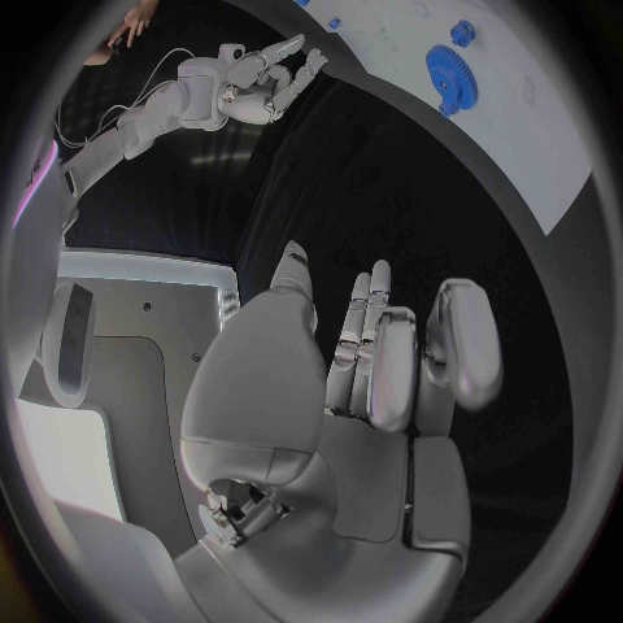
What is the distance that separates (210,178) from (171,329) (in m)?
0.988

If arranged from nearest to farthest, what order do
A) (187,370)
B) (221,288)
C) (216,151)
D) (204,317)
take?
1. (216,151)
2. (187,370)
3. (204,317)
4. (221,288)

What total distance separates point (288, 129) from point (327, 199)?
714 mm

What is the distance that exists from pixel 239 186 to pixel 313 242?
0.897 metres

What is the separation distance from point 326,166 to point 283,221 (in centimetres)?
39.4

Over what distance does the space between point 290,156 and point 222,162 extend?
53.2 centimetres

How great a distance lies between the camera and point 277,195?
41.34 inches

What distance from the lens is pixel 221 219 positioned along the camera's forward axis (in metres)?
1.339

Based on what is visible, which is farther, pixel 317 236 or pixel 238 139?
pixel 238 139

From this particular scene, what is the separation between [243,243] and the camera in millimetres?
1532

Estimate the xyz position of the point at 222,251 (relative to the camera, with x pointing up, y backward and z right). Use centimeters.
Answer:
(48.9, -159.7, -92.4)

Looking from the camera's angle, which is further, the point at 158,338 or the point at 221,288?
the point at 221,288

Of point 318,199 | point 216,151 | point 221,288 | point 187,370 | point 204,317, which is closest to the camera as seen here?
point 318,199

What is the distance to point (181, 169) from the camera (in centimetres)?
87.5

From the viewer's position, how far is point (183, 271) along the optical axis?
1360 mm

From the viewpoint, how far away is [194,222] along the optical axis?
4.028 ft

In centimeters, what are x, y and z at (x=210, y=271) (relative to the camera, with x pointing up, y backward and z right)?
(30.9, -153.1, -101.0)

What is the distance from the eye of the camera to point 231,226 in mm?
1431

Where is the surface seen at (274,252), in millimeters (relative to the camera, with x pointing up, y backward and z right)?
(304, -1087, -250)

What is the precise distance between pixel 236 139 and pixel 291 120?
0.397 m

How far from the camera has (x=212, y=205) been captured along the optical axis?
1.206m

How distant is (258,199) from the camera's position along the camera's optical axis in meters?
1.271

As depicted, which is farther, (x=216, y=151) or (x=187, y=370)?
(x=187, y=370)
